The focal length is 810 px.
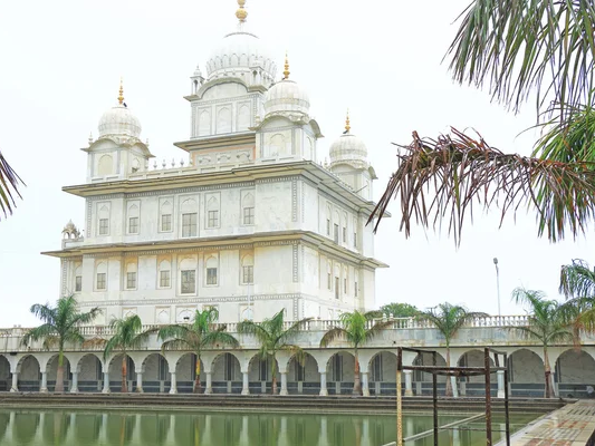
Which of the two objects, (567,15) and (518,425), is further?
(518,425)

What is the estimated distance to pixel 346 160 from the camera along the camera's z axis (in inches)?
1760

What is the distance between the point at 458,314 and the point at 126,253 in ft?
57.6

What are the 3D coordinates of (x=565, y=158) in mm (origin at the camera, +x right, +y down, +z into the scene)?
(2312, -554, 7006)

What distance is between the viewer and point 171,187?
39344 mm

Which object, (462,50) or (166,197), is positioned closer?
(462,50)

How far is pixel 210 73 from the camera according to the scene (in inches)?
1706

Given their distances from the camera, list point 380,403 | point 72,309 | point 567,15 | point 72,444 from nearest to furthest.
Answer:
point 567,15 → point 72,444 → point 380,403 → point 72,309

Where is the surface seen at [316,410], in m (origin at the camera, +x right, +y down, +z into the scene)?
(0.63, 6.25, 26.83)

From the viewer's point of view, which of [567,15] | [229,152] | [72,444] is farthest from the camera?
[229,152]

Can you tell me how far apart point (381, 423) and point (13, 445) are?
32.3 feet

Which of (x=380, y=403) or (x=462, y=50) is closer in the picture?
(x=462, y=50)

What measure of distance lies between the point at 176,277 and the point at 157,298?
138cm

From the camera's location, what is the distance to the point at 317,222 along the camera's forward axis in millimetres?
38270

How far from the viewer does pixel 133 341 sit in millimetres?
33552

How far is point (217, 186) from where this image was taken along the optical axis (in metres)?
38.6

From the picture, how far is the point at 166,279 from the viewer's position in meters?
38.7

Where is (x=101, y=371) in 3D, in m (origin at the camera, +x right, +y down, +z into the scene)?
(-9.00, 6.82, 36.83)

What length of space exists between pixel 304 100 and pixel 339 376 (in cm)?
1338

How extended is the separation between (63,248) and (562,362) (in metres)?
26.0

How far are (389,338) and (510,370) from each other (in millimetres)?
4804

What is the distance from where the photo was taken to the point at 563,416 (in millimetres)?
19353

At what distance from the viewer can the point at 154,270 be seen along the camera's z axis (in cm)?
3893
